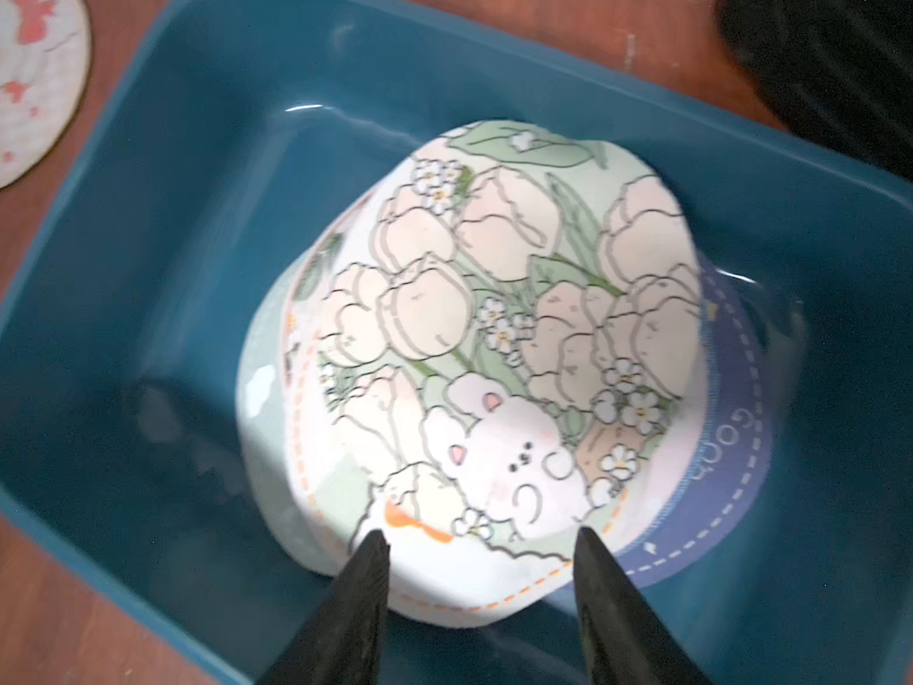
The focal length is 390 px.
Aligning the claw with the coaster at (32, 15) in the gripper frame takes 31.4 centimeters to the left and 15.0 centimeters up.
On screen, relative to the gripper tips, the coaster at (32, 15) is higher.
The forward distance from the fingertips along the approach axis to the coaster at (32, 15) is 26.4 centimeters.
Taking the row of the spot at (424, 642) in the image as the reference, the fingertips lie above it.
